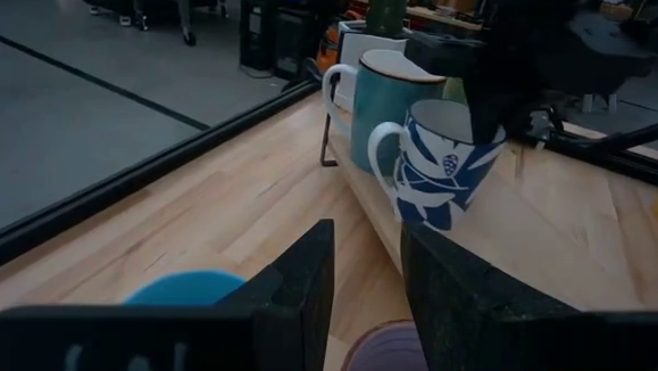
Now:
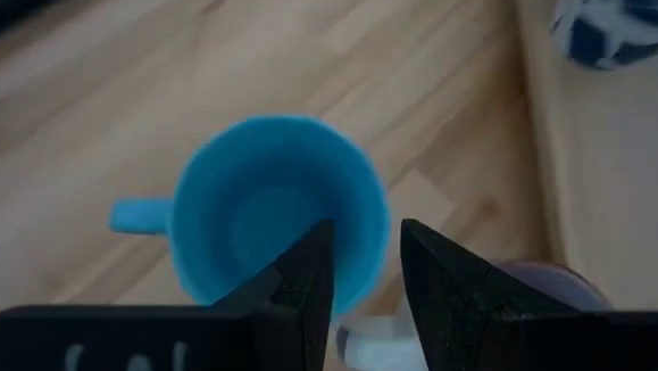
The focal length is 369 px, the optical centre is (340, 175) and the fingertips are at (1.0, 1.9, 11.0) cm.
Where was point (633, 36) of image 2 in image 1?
[428, 201]
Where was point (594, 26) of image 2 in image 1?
[407, 201]
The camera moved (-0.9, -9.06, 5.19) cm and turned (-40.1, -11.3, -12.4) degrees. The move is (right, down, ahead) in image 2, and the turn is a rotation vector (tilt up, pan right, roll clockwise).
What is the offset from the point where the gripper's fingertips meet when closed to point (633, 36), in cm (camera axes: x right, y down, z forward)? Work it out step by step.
Same point in image 1: (428, 201)
Lens distortion: small
Corrected for the turn = (428, 201) rotated by (40.1, 11.3, 12.4) degrees = (566, -65)
Parallax in y = -65 - 36 = -101 px
Pixels from centre = -65 - 175 = -240 px
Depth = (focal length · move down - pixels from centre · move ahead) / parallax = (369 · (-9.06) - (-240) · 5.19) / (-101) = (-3343.14 - (-1245.6)) / (-101) = -2097.54 / (-101) = 20.8 cm
Right of the camera ≈ 16.8 cm
Down from the camera ≈ -7.9 cm
From the fingertips = (right, down, depth) - fingertips = (16.8, -7.9, 20.8) - (1.0, 1.9, 11.0) = (15.8, -9.8, 9.8) cm
Is that point where the fingertips would close? no
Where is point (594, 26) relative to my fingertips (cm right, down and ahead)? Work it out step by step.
Same point in image 1: (407, 201)
Lens distortion: small
Corrected for the turn = (407, 201) rotated by (40.1, 11.3, 12.4) degrees = (538, -70)
Parallax in y = -70 - 26 = -96 px
Pixels from centre = -70 - 175 = -245 px
Depth = (focal length · move down - pixels from centre · move ahead) / parallax = (369 · (-9.06) - (-245) · 5.19) / (-96) = (-3343.14 - (-1271.55)) / (-96) = -2071.59 / (-96) = 21.6 cm
Right of the camera ≈ 15.1 cm
Down from the camera ≈ -8.8 cm
From the fingertips = (right, down, depth) - fingertips = (15.1, -8.8, 21.6) - (1.0, 1.9, 11.0) = (14.1, -10.7, 10.6) cm
Is that point where the fingertips would close? no
